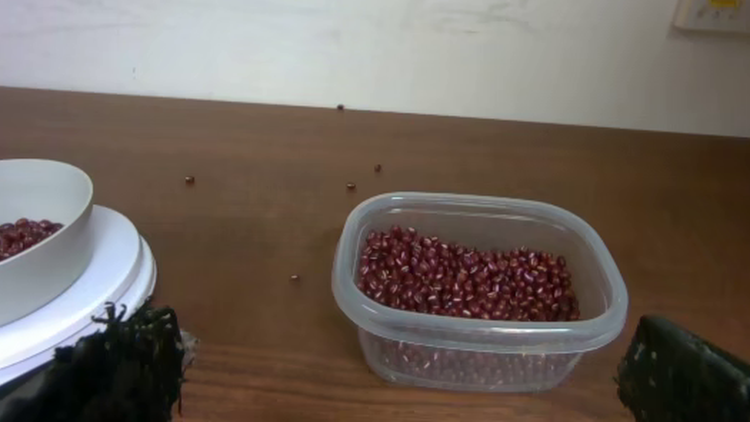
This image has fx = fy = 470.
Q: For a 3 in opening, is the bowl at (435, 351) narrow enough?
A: no
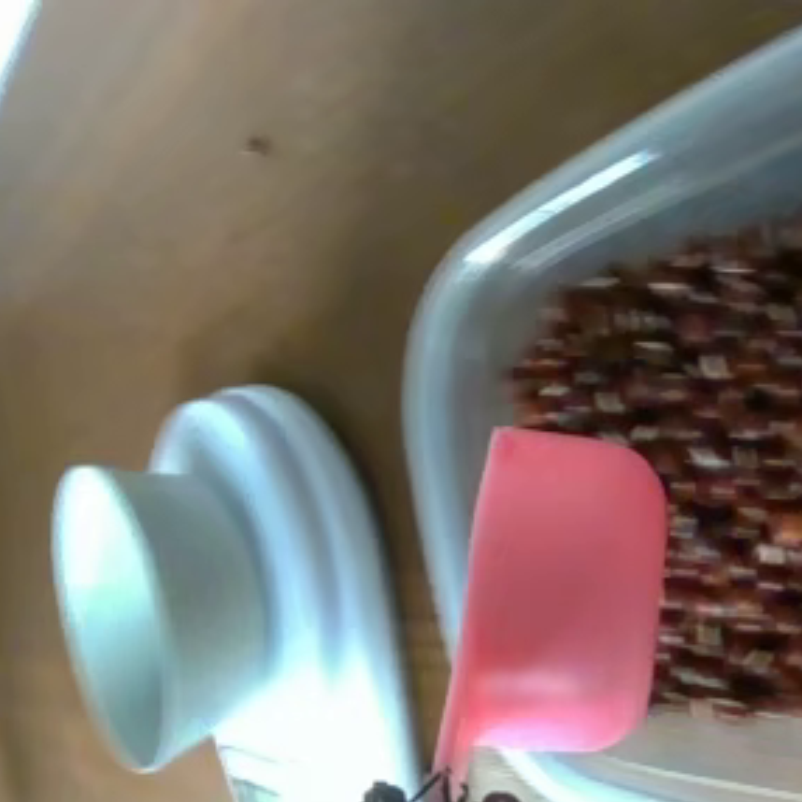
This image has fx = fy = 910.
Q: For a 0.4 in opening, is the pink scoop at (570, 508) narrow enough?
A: no
